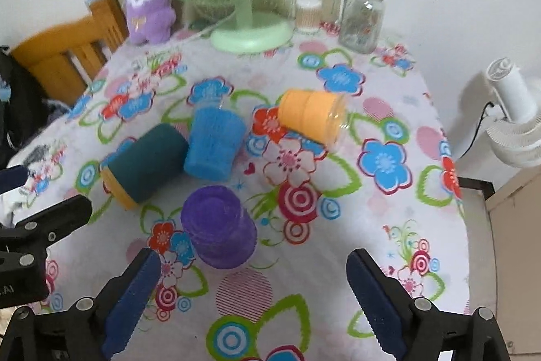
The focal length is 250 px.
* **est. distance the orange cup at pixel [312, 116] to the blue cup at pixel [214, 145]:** 12 cm
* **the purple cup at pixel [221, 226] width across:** 5 cm
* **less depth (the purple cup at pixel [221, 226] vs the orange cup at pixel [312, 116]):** the purple cup
